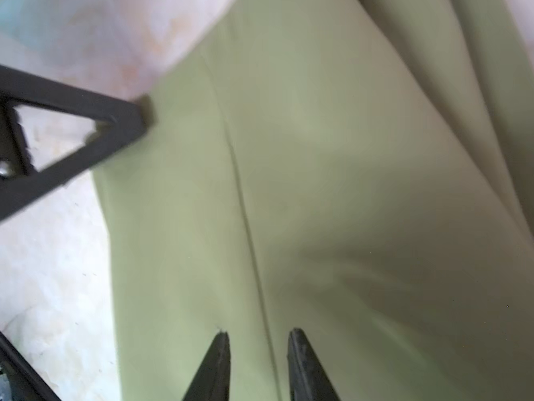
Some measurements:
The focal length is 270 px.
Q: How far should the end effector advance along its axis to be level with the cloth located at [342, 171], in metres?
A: ~0.038 metres
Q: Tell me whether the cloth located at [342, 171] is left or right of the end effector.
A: right
